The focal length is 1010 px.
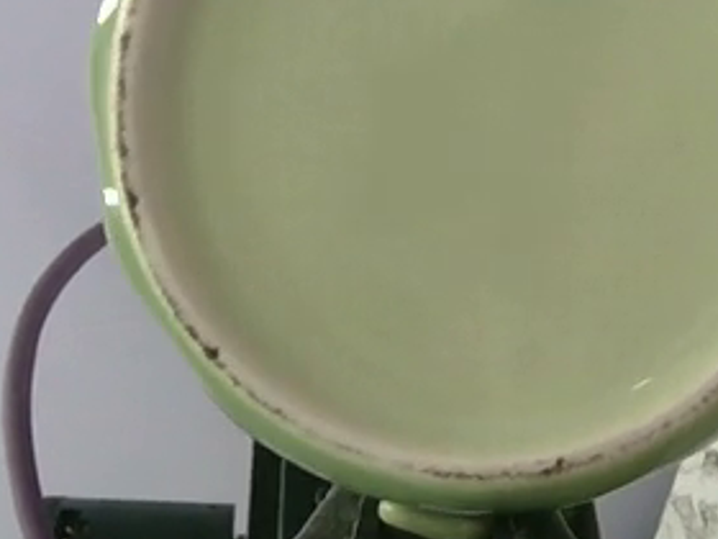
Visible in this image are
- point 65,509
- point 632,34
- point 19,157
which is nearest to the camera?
point 632,34

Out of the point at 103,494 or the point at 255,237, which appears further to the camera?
the point at 103,494

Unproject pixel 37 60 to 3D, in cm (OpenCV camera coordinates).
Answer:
(-19.3, -12.6, 65.4)

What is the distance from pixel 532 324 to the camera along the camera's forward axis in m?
0.097

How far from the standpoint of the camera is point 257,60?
0.101m

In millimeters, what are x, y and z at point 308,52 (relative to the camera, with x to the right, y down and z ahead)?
(-4, -21, 100)

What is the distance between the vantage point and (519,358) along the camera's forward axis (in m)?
0.098

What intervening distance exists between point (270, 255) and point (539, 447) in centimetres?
3.2

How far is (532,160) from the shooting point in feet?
0.318

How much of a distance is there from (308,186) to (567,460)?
37 mm

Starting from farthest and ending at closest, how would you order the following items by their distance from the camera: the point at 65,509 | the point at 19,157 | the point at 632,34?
the point at 19,157
the point at 65,509
the point at 632,34

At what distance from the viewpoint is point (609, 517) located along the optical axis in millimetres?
748

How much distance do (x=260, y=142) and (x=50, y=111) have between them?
0.592 metres

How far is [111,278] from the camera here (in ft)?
2.208

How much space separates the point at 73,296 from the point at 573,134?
611mm

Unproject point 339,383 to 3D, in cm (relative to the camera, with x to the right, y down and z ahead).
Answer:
(-0.2, 1.1, 9.9)

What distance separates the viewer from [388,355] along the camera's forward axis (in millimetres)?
99

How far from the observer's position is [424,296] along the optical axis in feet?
0.324

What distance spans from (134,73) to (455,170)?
0.032 metres

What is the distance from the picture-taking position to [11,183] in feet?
2.178

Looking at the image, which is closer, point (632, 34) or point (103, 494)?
point (632, 34)

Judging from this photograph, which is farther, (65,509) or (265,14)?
(65,509)
